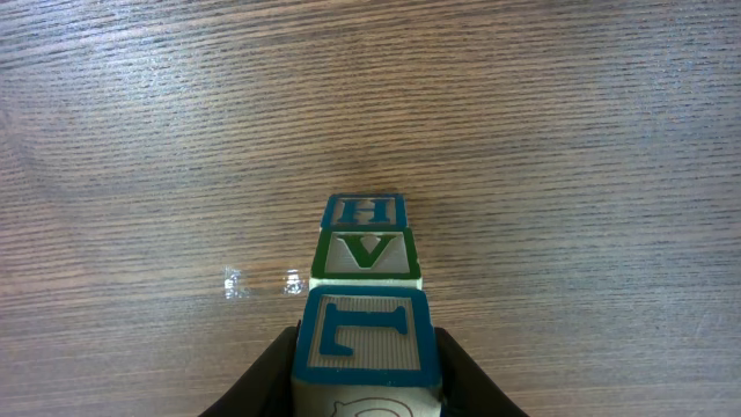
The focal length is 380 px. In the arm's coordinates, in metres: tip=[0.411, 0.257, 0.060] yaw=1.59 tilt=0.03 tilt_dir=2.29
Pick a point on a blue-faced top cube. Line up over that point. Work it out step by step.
Blue-faced top cube: pixel (359, 212)
Where the gripper would land: (363, 224)
Gap right in the picture: about -0.002 m
Gap up in the picture: about 0.016 m
Picture right, in the arm's axes = (cos(yaw), sin(yaw)) = (cos(1.59), sin(1.59)) = (-0.019, 1.000)
Picture up, in the arm's axes = (-sin(yaw), cos(yaw)) = (-1.000, -0.019)
Move = gap right * picture right + gap up * picture up = -0.002 * (-0.019, 1.000) + 0.016 * (-1.000, -0.019) = (-0.016, -0.002) m
Goal = tip + move = (0.411, 0.257) + (-0.016, -0.002) = (0.395, 0.255) m
Distance to move = sqrt((-0.016)^2 + (-0.002)^2) = 0.016 m
Lined up to begin with (within 0.02 m)? 0.016 < 0.02, so yes
